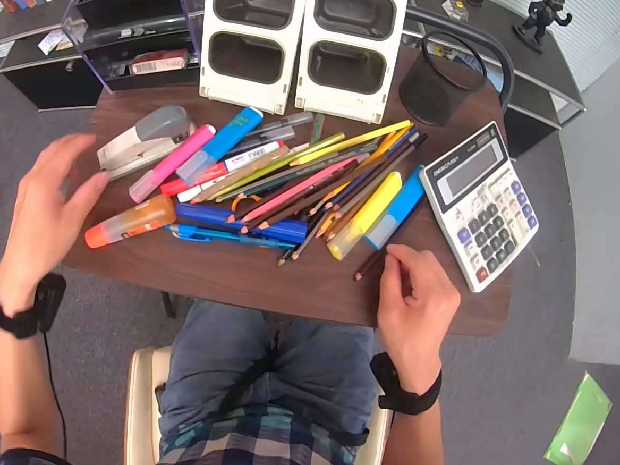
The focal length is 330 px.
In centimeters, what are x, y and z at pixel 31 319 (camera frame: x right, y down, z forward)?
(-26.0, 8.9, 21.9)

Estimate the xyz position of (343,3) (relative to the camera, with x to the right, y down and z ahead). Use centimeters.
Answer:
(6.3, -29.2, 34.9)

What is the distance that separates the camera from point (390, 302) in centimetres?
30.9

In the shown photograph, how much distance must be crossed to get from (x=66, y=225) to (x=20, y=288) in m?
0.07

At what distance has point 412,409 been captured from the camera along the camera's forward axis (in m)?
0.30

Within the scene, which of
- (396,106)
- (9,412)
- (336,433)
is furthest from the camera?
(336,433)

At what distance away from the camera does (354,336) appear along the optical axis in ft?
1.76

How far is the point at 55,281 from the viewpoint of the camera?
255 mm

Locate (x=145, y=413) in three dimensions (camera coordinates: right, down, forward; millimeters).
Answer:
(-311, 375, 526)

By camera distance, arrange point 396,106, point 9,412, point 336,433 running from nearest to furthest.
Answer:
point 9,412 < point 396,106 < point 336,433

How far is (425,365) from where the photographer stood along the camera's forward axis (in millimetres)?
302

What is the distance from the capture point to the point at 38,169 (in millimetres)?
209

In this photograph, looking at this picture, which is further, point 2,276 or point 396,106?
point 396,106

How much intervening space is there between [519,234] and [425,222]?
15.1 cm

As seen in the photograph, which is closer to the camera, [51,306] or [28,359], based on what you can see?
[28,359]

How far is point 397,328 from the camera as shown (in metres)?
0.30

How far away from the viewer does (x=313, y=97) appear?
1.158 ft

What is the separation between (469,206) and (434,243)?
6.5 cm

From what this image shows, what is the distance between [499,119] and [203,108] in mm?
434

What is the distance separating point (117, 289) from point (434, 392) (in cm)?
106.0

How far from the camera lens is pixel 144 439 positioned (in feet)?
1.67

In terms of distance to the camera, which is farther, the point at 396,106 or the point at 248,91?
the point at 396,106

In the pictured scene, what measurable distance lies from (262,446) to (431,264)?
279 mm
